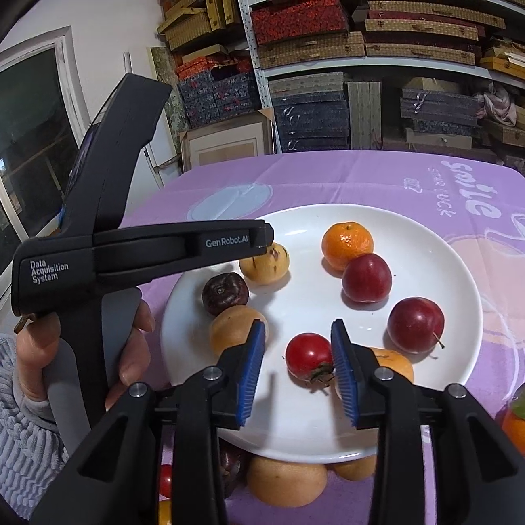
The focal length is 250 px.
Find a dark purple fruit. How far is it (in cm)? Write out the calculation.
Pixel: (225, 292)
Opposite edges: (202, 301), (246, 283)
Span in pixels = √((246 - 202)² + (301 - 283)²) = 48 px
True span ≈ 4.2 cm
Distance = focal length · true span / span in pixels = 250 · 4.2 / 48 = 21.9 cm
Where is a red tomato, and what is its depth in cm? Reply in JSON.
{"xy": [309, 356], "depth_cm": 14.2}
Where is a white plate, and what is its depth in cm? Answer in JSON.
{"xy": [442, 250], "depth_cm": 20.2}
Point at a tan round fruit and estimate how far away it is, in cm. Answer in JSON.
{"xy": [234, 328], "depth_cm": 16.4}
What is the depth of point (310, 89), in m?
1.04
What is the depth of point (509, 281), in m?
0.19
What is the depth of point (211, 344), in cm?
16.7
